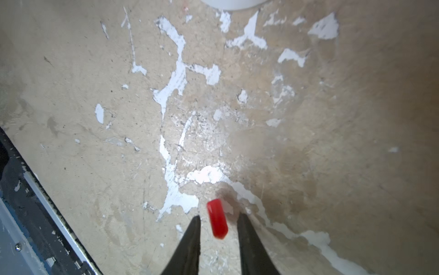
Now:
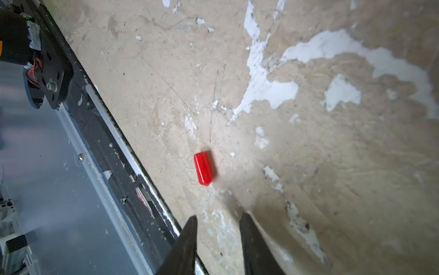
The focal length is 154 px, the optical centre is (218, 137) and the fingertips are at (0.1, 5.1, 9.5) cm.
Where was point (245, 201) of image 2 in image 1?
out of view
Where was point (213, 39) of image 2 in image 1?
[139, 156]
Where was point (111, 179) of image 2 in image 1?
[55, 266]
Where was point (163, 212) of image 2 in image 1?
out of view
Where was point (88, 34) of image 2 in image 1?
[26, 126]
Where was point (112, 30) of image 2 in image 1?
[52, 128]
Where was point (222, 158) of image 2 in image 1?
[155, 247]
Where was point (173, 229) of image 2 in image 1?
out of view
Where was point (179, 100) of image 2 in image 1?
[116, 198]
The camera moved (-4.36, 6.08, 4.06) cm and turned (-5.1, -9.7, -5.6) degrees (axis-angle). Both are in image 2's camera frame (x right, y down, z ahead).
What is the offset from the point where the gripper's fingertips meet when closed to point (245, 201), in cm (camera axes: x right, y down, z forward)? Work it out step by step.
Match in image 1: out of view, so can't triangulate
Estimated depth ~ 11.0 cm
Right of the camera ~ 1.9 cm
Down from the camera ~ 4.3 cm
Offset = (right, down, depth) - fingertips = (1.9, 4.3, 11.0) - (0.1, 5.1, 9.5) = (1.8, -0.8, 1.5) cm
Between the fingers? no
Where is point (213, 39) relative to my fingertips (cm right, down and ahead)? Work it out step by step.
Match in image 1: (139, 156)
Lens distortion: small, but non-square pixels can throw off triangulation
Estimated depth ~ 10.8 cm
Right of the camera ~ -0.4 cm
Down from the camera ~ -6.3 cm
Offset = (right, down, depth) - fingertips = (-0.4, -6.3, 10.8) - (0.1, 5.1, 9.5) = (-0.5, -11.4, 1.3) cm
Between the fingers? no
